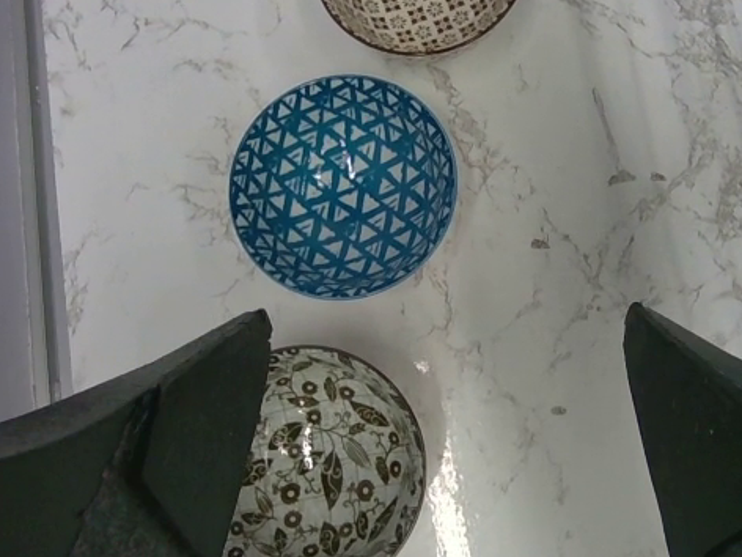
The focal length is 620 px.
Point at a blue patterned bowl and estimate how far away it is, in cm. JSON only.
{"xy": [343, 175], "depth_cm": 36.2}
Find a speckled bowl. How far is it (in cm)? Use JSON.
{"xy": [334, 486], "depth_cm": 33.6}
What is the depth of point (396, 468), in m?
0.33
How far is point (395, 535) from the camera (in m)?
0.29
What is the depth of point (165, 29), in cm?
39.7
